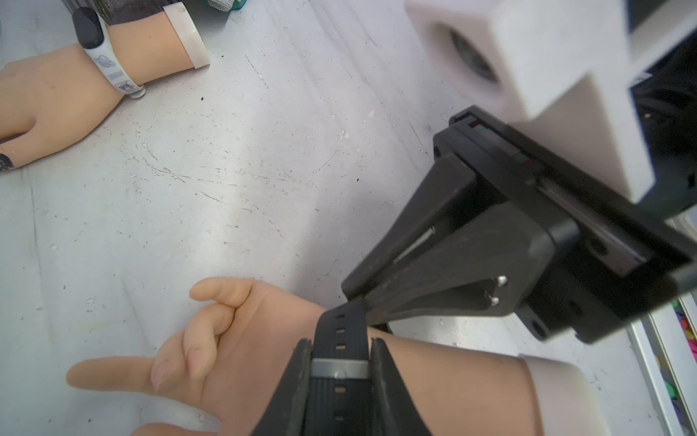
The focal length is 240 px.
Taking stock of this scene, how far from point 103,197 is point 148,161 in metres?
0.043

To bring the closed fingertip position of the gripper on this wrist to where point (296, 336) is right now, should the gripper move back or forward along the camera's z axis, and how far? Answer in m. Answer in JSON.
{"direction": "forward", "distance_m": 0.028}

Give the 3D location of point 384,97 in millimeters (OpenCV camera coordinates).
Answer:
(44, -113, 254)

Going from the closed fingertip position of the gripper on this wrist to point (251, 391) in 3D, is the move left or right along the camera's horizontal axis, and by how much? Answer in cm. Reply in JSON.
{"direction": "left", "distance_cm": 4.5}

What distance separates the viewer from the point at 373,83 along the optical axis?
261 mm

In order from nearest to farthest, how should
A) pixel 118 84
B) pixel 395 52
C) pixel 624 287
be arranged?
pixel 624 287 < pixel 118 84 < pixel 395 52

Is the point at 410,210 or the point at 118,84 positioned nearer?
the point at 410,210

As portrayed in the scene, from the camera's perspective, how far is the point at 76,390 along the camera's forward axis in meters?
0.156

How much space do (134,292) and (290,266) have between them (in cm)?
11.4

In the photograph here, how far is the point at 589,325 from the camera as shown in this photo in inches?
3.62

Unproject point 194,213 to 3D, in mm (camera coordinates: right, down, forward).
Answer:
(-123, -1, 202)

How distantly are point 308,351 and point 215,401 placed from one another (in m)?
0.089

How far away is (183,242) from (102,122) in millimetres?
149

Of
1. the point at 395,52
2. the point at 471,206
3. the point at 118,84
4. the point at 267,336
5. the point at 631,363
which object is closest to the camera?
the point at 471,206

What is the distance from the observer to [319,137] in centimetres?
23.3

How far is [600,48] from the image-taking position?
0.044 m

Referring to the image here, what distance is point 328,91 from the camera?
255mm

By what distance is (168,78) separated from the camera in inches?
9.99

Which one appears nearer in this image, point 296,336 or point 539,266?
point 539,266

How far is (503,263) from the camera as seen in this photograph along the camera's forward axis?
88 millimetres

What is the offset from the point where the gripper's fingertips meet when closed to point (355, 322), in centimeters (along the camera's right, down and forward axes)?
(0.5, -0.8, 0.6)

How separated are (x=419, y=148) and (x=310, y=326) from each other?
0.179 metres

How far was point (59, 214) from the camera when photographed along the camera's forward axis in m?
0.197

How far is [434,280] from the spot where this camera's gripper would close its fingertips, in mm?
45

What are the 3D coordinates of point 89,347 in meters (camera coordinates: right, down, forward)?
(-0.171, 0.084, 0.165)

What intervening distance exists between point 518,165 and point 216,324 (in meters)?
0.164

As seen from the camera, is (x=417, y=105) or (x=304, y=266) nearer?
(x=304, y=266)
